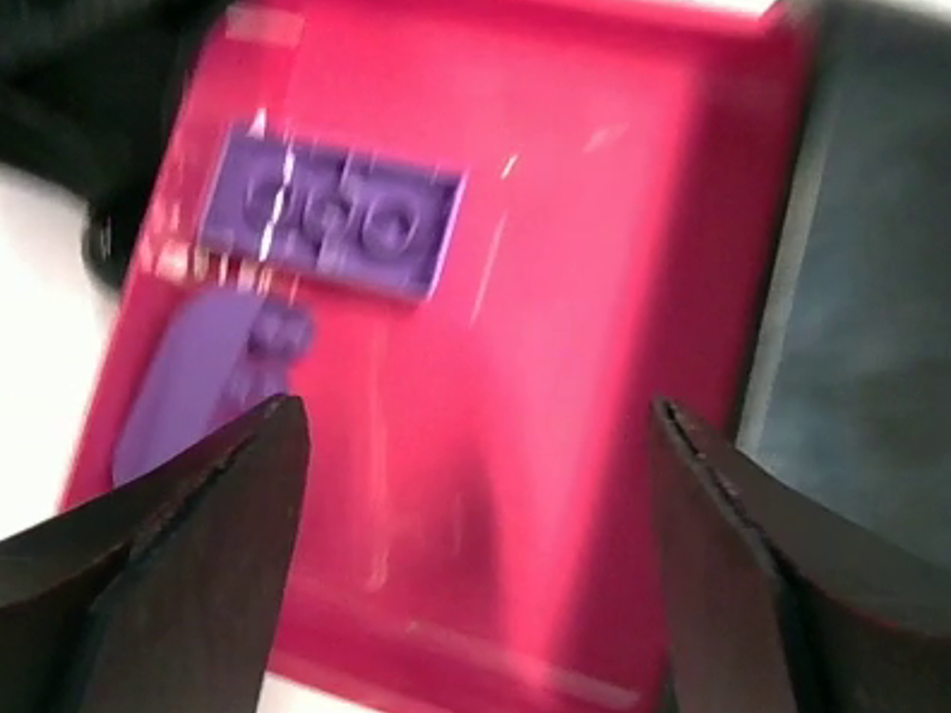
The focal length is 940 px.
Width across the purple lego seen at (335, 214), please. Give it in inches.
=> 1.2
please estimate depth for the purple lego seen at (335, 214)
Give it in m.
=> 0.230
